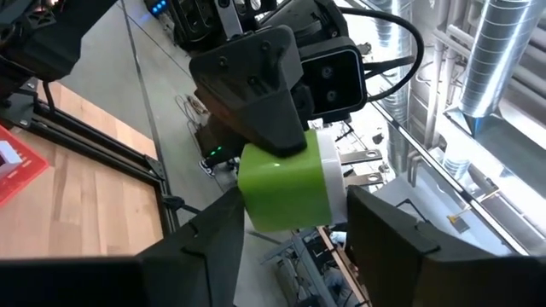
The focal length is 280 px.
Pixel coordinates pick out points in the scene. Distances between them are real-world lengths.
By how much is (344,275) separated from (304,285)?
0.524 m

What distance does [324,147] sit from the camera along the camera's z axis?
10.5 cm

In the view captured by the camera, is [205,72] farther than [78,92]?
No

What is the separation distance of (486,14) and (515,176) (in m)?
1.767

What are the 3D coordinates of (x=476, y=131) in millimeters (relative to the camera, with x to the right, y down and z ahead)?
(2316, -223, 3108)

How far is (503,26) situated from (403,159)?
2.984 metres

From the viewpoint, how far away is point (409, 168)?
464.8cm

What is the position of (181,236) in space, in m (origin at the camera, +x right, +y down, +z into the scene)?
(-0.022, 0.020, 0.066)

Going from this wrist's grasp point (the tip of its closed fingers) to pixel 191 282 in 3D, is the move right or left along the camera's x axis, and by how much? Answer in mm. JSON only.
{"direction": "left", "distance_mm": 26}

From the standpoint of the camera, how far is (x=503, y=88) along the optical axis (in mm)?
2509

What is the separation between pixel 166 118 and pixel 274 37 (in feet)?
11.438

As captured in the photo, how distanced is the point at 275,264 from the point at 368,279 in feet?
12.369

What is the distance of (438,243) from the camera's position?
62mm

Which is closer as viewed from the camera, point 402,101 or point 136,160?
point 136,160

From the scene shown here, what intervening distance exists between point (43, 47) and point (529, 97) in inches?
140.78

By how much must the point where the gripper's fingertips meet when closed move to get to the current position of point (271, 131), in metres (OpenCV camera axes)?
(-0.011, -0.026, 0.000)

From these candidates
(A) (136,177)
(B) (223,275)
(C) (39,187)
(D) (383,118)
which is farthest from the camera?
(D) (383,118)

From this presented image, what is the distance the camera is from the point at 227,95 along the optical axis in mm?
135

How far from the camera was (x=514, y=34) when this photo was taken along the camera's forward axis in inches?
79.47

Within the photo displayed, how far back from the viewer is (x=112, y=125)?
0.695 metres

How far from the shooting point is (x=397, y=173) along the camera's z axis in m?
4.763

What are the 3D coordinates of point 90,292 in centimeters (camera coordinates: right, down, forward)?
(-2.4, 1.8, 3.6)

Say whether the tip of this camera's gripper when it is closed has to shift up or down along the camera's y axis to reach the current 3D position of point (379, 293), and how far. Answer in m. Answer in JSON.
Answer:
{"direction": "down", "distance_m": 0.022}

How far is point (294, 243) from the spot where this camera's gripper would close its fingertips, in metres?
3.307

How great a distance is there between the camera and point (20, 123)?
435mm

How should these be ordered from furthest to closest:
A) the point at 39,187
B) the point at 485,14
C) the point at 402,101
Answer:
the point at 402,101, the point at 485,14, the point at 39,187

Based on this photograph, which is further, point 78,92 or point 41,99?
point 78,92
